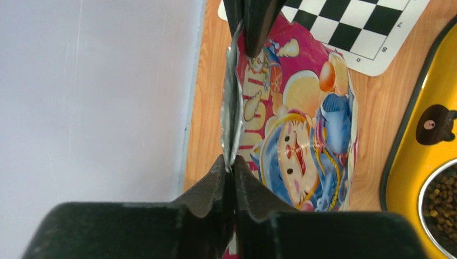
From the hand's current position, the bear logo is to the right.
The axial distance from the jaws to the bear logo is 4.0 inches.
